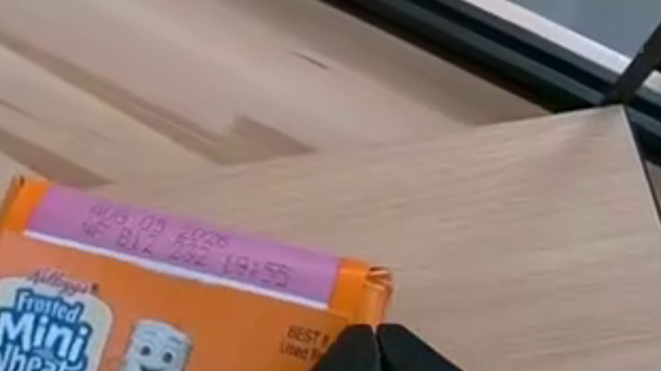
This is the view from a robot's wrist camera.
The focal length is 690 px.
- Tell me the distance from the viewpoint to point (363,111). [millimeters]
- 320 mm
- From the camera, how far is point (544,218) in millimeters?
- 252 mm
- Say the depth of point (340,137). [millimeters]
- 316 mm
